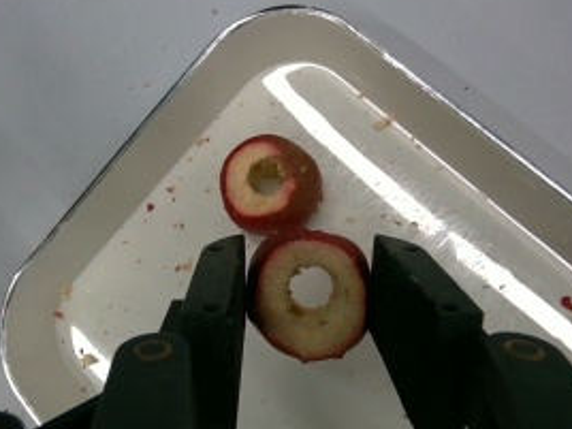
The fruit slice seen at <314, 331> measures 2.2 cm across.
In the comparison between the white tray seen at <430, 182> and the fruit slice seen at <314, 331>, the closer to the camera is the fruit slice.
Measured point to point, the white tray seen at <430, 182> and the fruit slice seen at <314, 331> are 6.9 cm apart.
